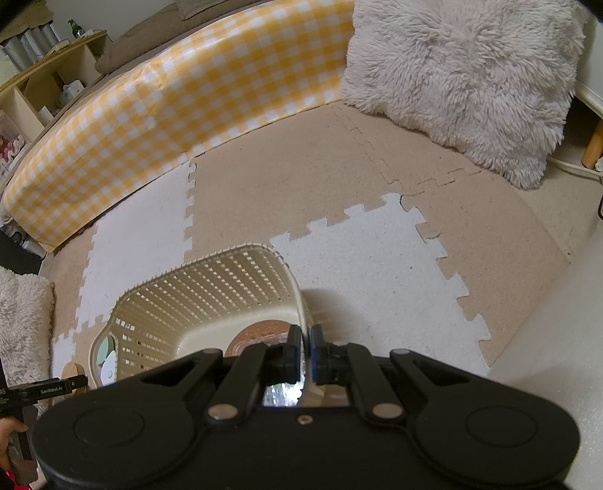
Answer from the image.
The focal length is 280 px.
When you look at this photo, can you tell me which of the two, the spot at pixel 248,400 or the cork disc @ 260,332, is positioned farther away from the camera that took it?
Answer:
the cork disc @ 260,332
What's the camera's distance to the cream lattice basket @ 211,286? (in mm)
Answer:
250 millimeters
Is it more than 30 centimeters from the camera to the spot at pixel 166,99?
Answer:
yes
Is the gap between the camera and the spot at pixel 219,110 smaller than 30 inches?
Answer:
yes
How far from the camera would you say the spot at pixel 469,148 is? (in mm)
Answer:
300 millimeters
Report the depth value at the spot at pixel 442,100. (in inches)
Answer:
10.7 inches
